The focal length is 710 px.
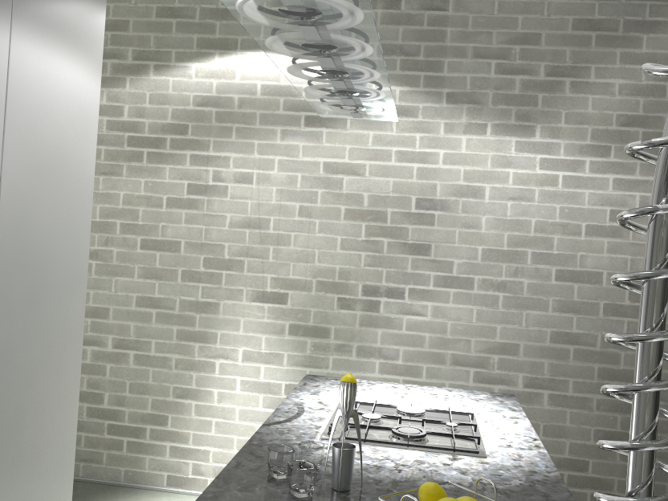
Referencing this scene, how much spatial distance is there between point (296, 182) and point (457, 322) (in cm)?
123

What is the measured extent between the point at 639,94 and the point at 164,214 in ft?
9.18

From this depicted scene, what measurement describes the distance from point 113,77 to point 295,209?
139 centimetres

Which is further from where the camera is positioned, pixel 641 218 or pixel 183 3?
pixel 183 3

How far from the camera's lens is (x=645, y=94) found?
3912 millimetres

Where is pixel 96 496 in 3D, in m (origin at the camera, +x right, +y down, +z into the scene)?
(-1.37, 1.42, 4.13)

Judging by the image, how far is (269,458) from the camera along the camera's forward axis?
1.83m

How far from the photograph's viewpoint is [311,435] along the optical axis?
2.22m

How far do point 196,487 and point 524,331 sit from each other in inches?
84.0

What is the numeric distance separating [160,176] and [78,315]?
4.49ft

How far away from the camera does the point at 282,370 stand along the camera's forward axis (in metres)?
4.20

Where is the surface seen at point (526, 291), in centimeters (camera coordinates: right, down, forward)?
(108, 23, 401)

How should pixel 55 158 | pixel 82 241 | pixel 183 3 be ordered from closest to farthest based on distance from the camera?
pixel 55 158 → pixel 82 241 → pixel 183 3

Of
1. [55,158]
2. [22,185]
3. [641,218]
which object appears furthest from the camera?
[641,218]

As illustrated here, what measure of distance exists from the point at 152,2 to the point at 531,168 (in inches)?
96.6

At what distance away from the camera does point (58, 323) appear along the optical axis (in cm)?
295

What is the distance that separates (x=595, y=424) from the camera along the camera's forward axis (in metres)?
3.98

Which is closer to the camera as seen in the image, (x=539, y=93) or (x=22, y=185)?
(x=22, y=185)

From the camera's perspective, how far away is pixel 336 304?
4.15 meters

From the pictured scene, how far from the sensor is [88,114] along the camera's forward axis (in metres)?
3.07

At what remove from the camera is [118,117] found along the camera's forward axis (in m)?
4.30

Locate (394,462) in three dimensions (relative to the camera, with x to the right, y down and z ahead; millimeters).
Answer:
(170, 595, 2018)

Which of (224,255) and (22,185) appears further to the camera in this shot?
(224,255)
